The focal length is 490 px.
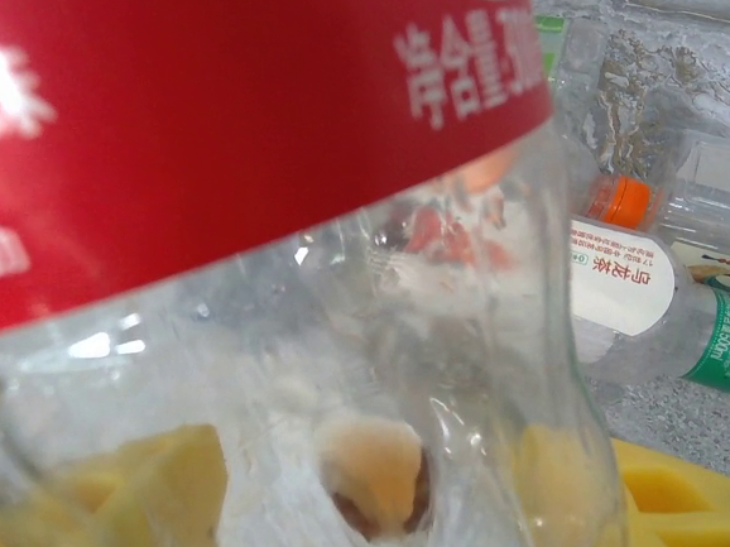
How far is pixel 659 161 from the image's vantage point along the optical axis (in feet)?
0.931

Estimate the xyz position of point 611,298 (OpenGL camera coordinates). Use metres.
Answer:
(0.096, -0.010, -0.191)

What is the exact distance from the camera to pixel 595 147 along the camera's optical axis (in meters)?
0.293

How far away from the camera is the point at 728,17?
12.63 inches

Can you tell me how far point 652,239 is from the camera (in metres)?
0.203

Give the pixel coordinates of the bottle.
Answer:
(210,126)

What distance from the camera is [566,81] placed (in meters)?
0.252

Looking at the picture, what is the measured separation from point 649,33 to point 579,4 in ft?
0.175

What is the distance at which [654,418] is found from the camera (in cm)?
22.8

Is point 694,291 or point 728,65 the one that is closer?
point 694,291

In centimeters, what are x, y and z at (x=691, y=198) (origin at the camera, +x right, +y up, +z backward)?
(15.1, 3.4, -22.6)

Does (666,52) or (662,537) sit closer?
(662,537)

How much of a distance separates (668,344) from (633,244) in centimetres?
4.1

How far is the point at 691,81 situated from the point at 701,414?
8.12 inches

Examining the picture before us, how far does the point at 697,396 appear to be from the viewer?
229 millimetres

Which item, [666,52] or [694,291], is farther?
[666,52]

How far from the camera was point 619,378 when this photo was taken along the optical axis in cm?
22.8

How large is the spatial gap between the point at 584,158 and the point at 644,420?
0.149 metres
